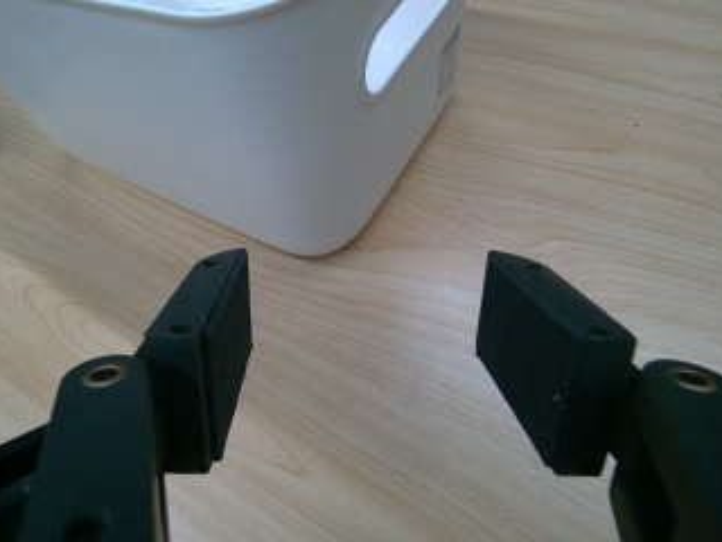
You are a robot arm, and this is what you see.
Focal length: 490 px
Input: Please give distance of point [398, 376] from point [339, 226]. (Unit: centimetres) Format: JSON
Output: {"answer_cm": 7.7}
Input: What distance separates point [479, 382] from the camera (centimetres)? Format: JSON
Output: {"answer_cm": 22.6}
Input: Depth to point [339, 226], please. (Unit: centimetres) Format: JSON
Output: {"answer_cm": 24.3}
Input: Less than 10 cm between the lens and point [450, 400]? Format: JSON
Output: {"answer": false}
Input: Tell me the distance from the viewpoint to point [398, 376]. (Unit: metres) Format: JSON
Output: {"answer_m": 0.231}
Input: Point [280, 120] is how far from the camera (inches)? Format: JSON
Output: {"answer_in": 6.9}
